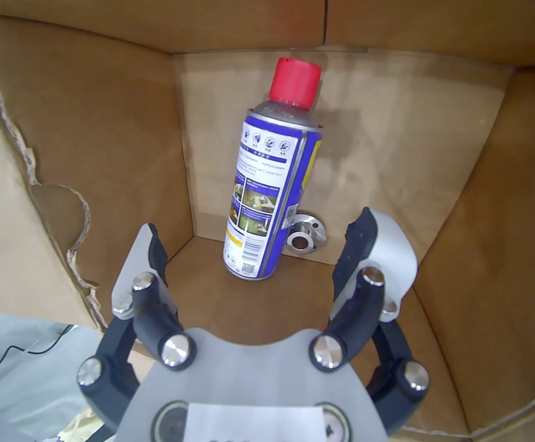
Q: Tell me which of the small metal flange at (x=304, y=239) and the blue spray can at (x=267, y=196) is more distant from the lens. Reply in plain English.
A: That's the small metal flange.
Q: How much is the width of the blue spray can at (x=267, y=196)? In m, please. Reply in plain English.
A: It measures about 0.060m.
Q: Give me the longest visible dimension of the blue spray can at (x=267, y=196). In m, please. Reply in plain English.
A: Approximately 0.194m.
